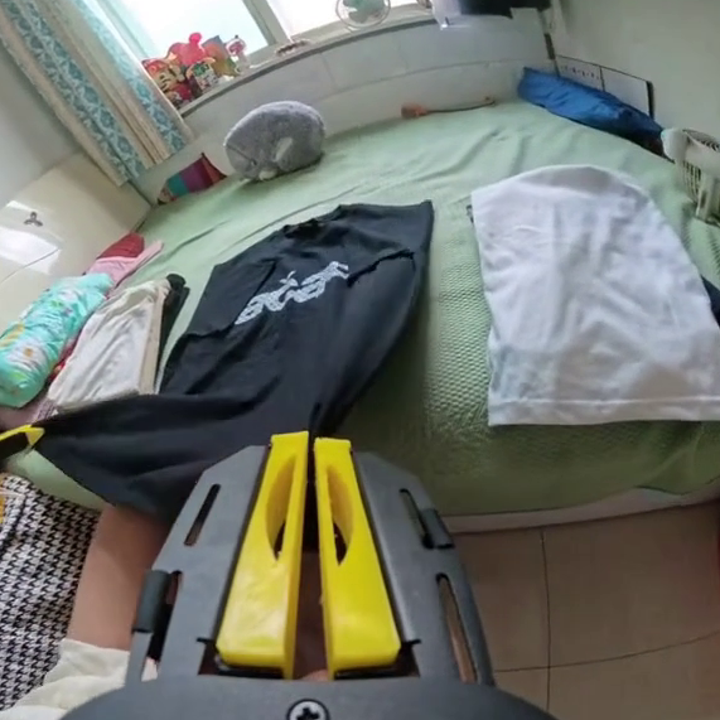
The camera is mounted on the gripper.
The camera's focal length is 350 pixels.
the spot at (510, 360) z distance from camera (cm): 38
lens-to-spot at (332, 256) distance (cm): 74
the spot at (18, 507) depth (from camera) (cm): 60
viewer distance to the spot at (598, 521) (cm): 68
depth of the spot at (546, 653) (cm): 52
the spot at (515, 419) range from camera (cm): 36
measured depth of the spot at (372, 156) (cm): 121
